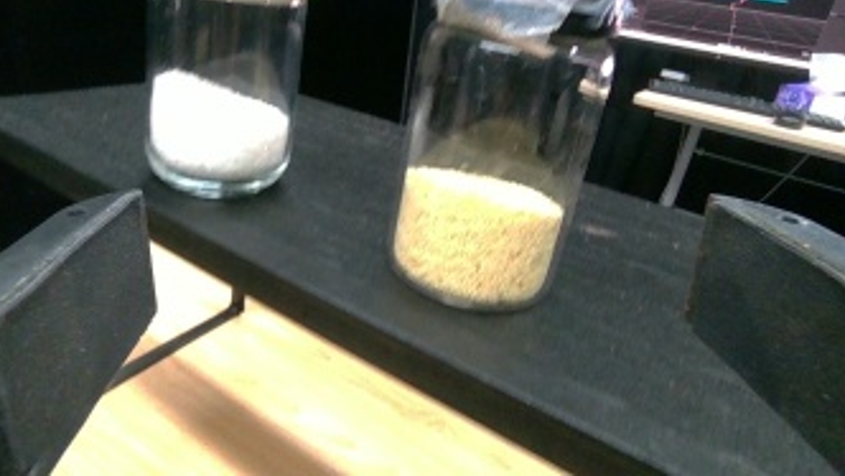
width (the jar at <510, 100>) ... 2 inches.
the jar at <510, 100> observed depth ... 6 inches.
